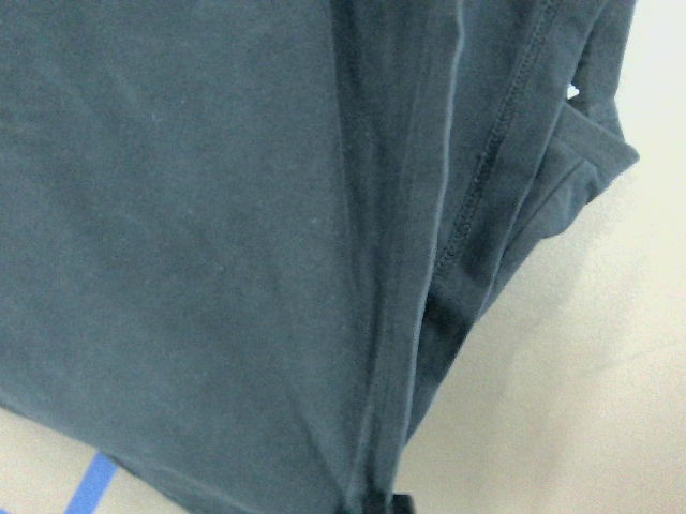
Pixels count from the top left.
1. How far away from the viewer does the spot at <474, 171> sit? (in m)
around 0.183 meters
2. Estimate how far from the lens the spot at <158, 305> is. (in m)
around 0.183 meters
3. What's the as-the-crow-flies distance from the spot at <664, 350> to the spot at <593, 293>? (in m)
around 0.036 meters
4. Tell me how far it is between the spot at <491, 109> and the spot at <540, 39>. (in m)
around 0.031 meters
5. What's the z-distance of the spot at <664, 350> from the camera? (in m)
around 0.196 meters
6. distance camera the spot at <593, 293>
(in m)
around 0.195 meters
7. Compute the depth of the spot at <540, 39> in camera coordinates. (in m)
around 0.183 meters
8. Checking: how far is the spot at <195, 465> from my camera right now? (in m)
around 0.177 meters
